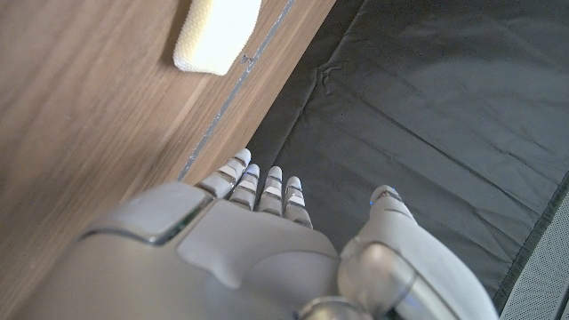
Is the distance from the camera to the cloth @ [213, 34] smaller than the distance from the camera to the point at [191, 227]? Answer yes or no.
No.

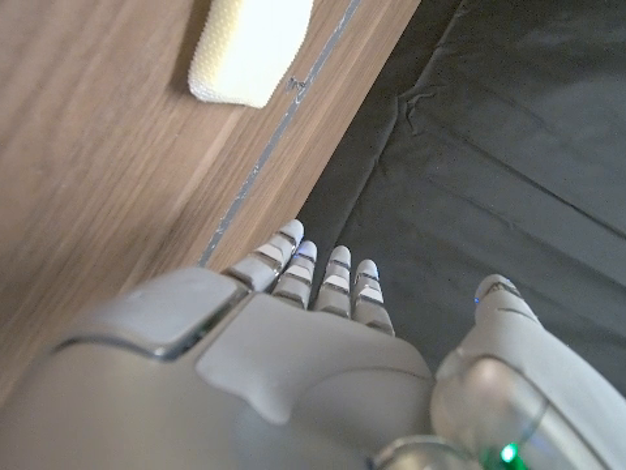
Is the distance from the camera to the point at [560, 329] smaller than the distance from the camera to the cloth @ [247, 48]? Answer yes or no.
No.

